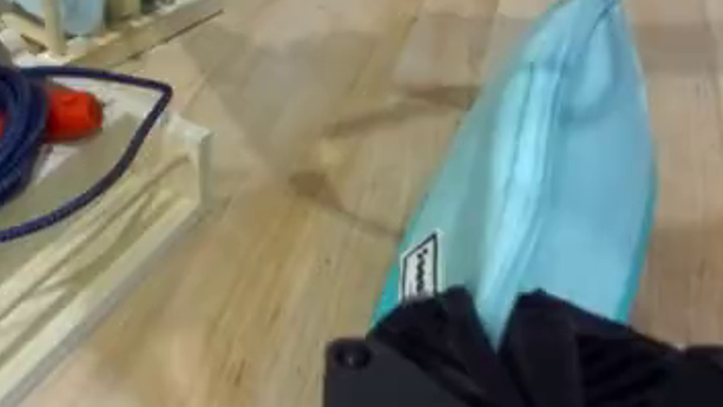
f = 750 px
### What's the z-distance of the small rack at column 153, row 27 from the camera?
About 0.403 m.

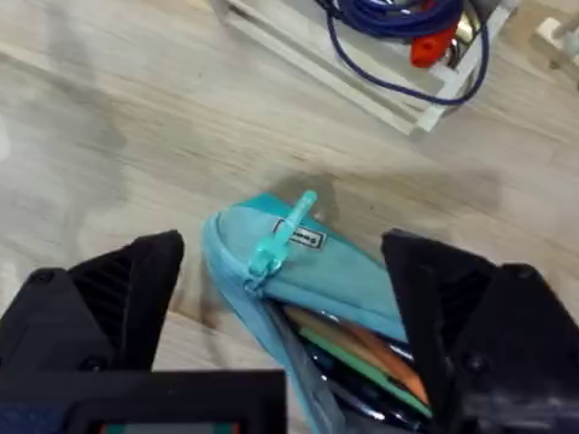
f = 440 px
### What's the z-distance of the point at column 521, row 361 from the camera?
About 0.099 m.

